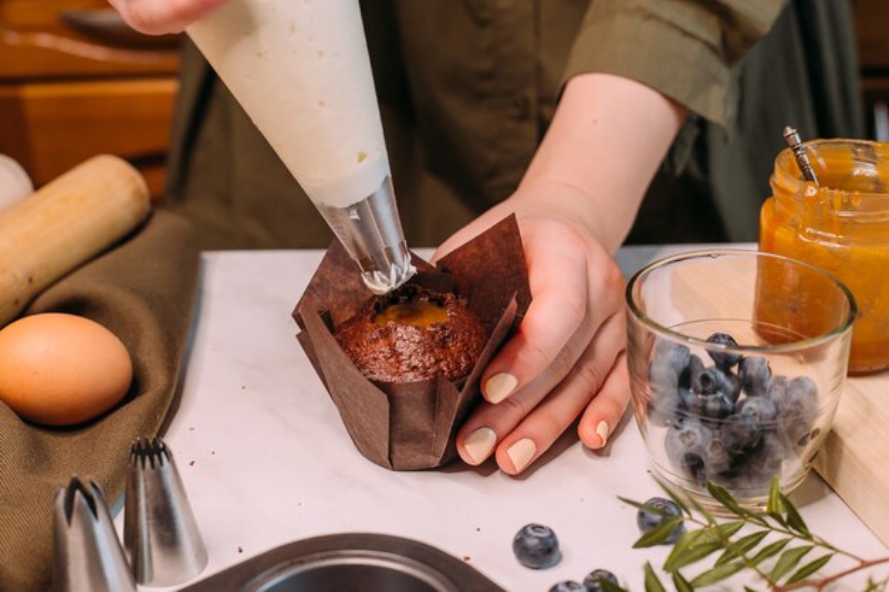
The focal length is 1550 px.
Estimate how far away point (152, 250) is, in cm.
76.9
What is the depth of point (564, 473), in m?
0.608
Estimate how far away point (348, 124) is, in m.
0.560
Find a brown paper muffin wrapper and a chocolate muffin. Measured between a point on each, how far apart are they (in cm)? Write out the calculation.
Brown paper muffin wrapper: at (412, 403), depth ≈ 58.9 cm
Chocolate muffin: at (413, 337), depth ≈ 60.6 cm
Difference in the image plane ≈ 2.5 cm
Depth difference = 60.6 - 58.9 = 1.7 cm
Total distance = √(difference in the image plane² + depth difference²) = √(2.5² + 1.7²) = 3.0 cm
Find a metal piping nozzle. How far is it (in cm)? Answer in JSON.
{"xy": [159, 518], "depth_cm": 54.8}
